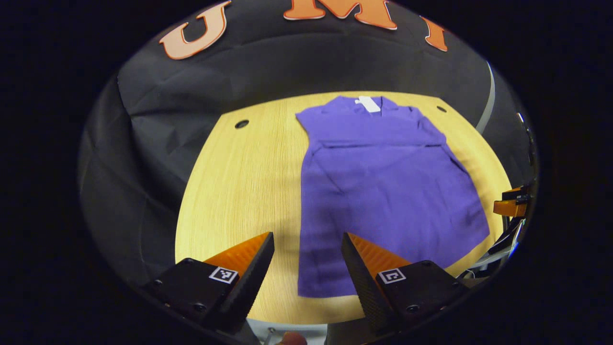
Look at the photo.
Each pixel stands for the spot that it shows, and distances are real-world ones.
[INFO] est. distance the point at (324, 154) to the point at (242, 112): 427 millimetres
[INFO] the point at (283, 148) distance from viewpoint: 376 millimetres
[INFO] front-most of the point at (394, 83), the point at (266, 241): the point at (266, 241)
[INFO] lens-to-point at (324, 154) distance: 339 millimetres
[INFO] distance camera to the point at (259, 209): 285 millimetres
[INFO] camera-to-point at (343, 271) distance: 188 millimetres
